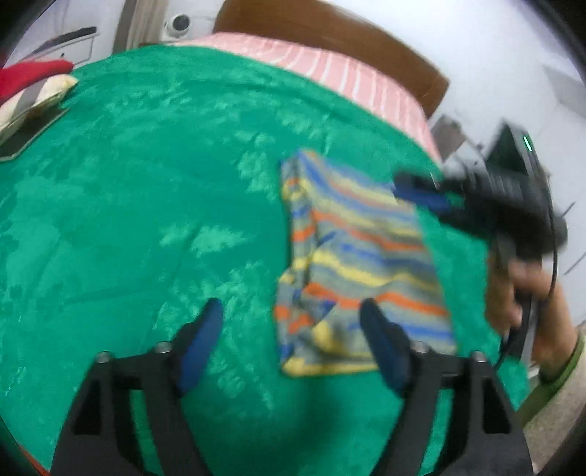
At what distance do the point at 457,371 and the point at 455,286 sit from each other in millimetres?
302

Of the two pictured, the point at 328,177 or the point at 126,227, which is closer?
the point at 126,227

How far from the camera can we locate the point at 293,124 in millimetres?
365

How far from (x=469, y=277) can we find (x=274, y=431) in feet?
1.39

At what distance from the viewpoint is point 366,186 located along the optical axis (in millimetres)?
323

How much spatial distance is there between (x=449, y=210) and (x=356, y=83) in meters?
1.28

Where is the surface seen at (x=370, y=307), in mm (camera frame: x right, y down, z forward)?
(40, 33, 107)

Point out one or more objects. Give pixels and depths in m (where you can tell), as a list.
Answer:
- green cloth (146, 182): 0.169 m
- wooden headboard (329, 33)
- small garment (359, 256): 0.216 m

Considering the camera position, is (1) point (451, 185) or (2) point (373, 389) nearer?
(2) point (373, 389)

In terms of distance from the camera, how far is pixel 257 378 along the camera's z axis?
0.12 m

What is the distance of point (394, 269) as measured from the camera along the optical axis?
9.06 inches

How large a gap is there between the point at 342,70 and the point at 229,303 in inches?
58.34

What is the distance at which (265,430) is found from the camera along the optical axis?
10.0 centimetres

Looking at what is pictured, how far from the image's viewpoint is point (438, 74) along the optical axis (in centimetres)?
115.4

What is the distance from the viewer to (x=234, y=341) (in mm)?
130

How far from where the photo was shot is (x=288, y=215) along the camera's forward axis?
0.709 ft

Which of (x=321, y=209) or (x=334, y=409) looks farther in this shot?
(x=321, y=209)

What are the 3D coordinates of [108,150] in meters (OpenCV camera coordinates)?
(-0.198, -0.099, 0.168)
